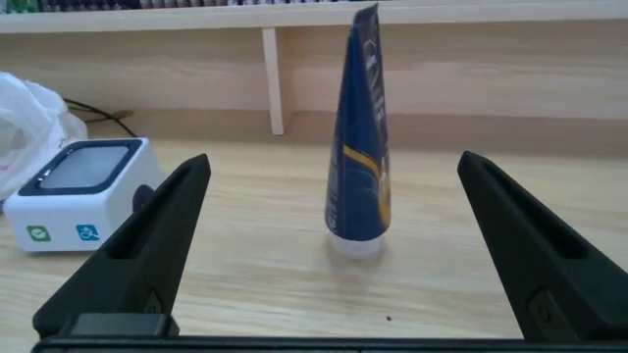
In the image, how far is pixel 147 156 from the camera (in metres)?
0.355

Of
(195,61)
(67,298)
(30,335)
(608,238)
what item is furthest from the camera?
(195,61)

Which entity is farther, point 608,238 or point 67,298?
point 608,238

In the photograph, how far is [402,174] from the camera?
400 mm

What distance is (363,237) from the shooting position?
256mm

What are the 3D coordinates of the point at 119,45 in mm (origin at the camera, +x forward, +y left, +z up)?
(608, 366, 255)

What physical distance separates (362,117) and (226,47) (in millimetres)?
461

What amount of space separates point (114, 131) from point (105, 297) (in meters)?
0.598

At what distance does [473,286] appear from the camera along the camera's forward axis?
0.262 meters

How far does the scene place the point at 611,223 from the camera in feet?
1.046

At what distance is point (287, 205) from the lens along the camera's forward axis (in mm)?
366

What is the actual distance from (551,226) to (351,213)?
0.530 feet

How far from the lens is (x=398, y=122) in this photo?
535 mm

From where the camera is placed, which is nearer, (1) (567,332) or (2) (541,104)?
(1) (567,332)

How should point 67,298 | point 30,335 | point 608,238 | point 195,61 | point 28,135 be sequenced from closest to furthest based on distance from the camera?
1. point 67,298
2. point 30,335
3. point 608,238
4. point 28,135
5. point 195,61

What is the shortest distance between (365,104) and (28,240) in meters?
0.336

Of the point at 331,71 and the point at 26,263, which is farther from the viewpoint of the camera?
the point at 331,71

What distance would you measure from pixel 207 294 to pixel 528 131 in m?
0.501

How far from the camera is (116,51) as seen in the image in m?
0.617

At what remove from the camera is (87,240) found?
0.298 metres

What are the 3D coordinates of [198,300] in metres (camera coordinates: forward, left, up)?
(0.269, 0.094, -0.103)

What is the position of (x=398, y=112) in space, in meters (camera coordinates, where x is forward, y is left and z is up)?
(0.566, -0.156, 0.118)

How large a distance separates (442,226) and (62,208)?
1.164 ft
